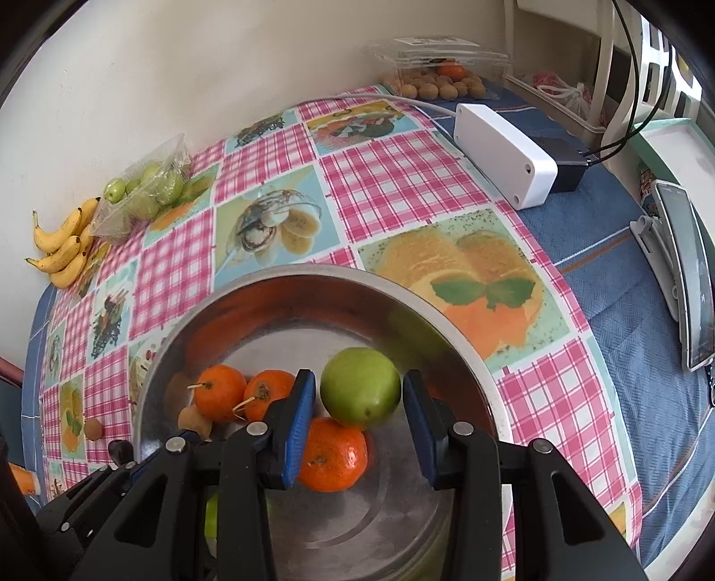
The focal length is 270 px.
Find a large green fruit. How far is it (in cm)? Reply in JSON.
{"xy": [361, 392], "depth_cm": 10.9}
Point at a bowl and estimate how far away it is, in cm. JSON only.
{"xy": [281, 317], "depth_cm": 17.5}
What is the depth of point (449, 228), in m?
0.187
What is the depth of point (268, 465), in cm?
6.6
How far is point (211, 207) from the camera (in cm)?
25.7
